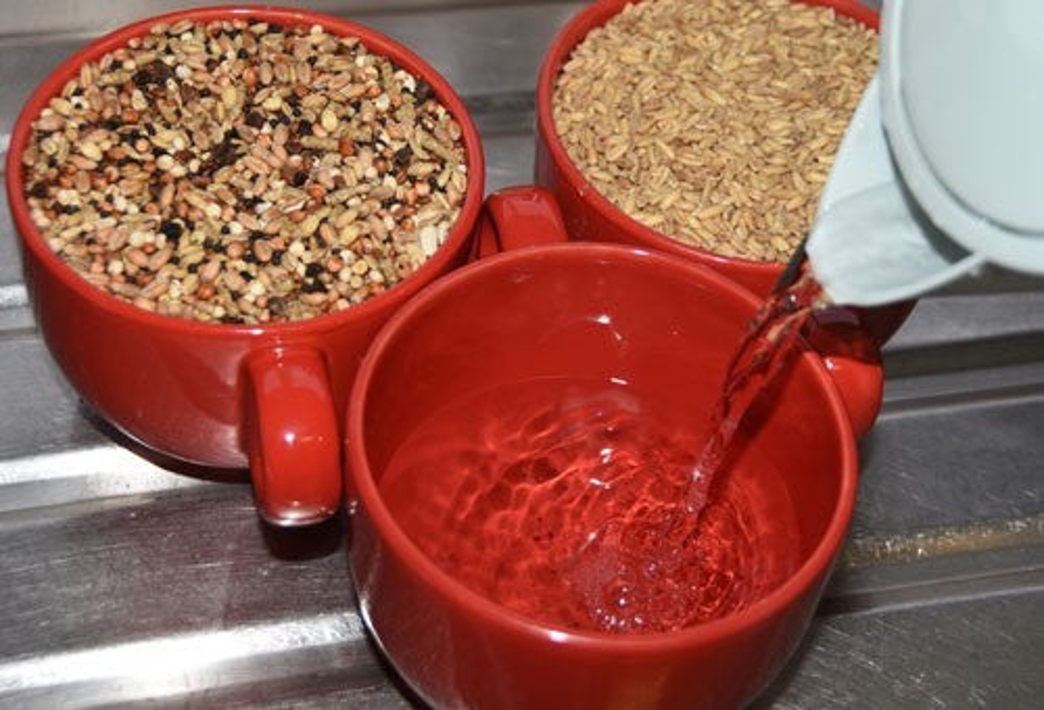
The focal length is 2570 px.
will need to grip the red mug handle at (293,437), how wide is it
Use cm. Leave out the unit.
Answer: 2.1
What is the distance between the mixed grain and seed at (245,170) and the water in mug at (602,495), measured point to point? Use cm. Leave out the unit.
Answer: 11.9
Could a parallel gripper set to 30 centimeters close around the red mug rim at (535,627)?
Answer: Yes
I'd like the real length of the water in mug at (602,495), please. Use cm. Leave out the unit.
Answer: 9.5
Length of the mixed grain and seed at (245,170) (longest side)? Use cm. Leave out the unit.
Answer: 11.0
